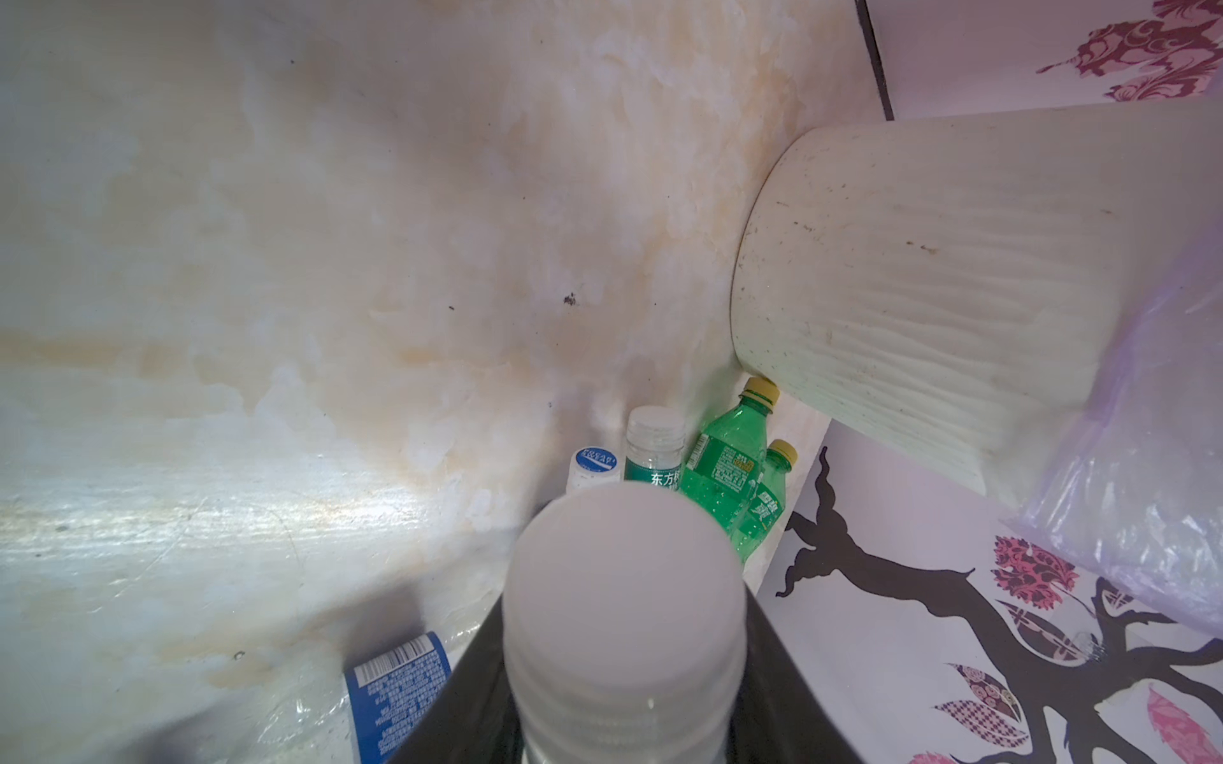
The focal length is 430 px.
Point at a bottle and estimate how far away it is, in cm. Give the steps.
Position in the image: (720, 475)
Endpoints: (701, 434), (761, 462)
Apparent span = √((761 − 701)² + (462 − 434)²) = 66 px
Actual span ≈ 5.3 cm
Depth = focal length × actual span ÷ apparent span = 430 × 5.3 ÷ 66 = 34.5 cm
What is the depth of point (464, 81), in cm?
16.8
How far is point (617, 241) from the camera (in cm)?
24.9
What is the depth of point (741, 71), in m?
0.275
